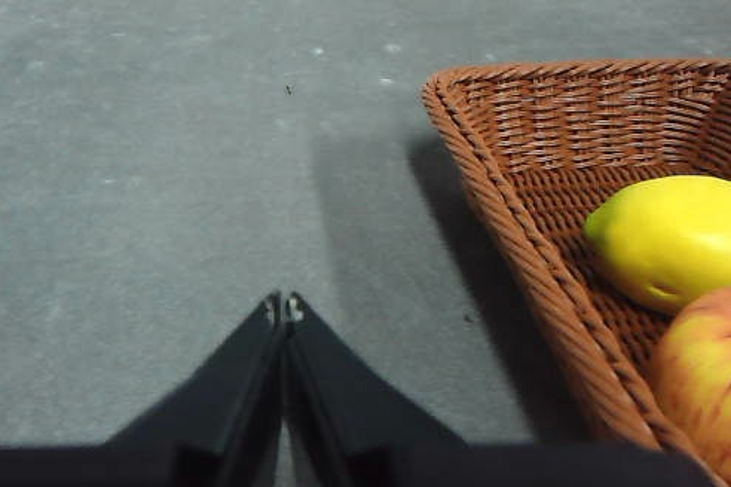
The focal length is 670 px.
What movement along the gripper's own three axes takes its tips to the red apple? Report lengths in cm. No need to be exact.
right: 12 centimetres, down: 4 centimetres, forward: 4 centimetres
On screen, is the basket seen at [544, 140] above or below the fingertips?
above
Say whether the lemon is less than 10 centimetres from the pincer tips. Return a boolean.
false
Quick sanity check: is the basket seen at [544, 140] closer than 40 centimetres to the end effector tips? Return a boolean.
true
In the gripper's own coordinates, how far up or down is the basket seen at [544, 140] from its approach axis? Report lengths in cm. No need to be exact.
down: 5 centimetres
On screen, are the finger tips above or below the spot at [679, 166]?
below
